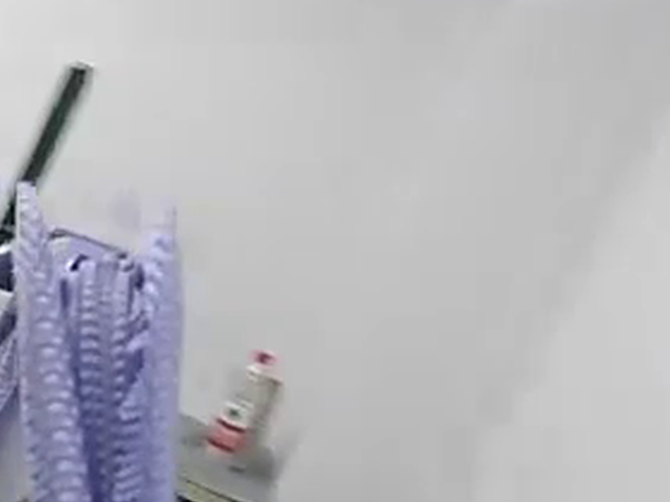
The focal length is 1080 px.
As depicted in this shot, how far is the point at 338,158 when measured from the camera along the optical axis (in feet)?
6.21

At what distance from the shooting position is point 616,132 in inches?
60.62

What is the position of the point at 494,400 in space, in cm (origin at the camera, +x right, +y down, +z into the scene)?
(20.7, 19.8, 146.1)

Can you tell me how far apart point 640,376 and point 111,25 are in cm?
116.9

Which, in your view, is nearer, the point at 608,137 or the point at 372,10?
the point at 608,137

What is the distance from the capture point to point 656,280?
49.24 inches

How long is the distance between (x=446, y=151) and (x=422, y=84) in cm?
16.3

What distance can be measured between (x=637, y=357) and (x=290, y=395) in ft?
2.59

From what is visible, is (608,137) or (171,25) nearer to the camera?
(608,137)

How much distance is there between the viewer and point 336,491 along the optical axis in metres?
1.72

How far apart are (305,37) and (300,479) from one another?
76.3 cm

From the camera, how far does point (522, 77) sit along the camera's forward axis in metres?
1.75

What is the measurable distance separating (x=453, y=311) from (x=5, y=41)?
3.091 ft

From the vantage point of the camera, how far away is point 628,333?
124.8cm

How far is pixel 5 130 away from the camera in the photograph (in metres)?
1.91

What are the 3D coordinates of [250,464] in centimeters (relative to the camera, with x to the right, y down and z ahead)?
(-13.8, 35.7, 178.4)

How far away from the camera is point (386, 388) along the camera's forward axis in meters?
1.73

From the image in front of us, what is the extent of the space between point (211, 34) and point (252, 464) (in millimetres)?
756

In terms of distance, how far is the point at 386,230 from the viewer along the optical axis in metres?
1.87

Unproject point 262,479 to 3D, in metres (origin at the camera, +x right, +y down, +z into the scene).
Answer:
(-0.116, 0.373, 1.750)
